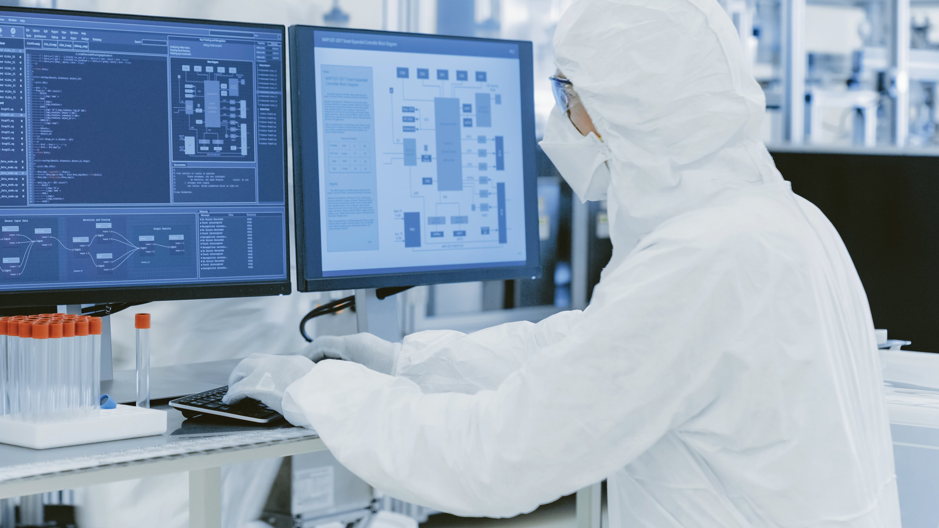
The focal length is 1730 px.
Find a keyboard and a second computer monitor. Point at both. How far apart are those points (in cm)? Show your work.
Keyboard: pixel (226, 409), depth ≈ 251.2 cm
Second computer monitor: pixel (411, 160), depth ≈ 284.4 cm
Gap in the image plane ≈ 46.4 cm
Depth gap = 284.4 - 251.2 = 33.2 cm
Distance = √(gap in the image plane² + depth gap²) = √(46.4² + 33.2²) = 57.1 cm
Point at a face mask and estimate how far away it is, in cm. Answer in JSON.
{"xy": [577, 157], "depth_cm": 242.5}
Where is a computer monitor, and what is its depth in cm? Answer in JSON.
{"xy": [116, 158], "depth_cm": 254.6}
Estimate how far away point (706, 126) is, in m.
2.259
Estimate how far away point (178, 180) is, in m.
2.601
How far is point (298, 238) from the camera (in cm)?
270.7
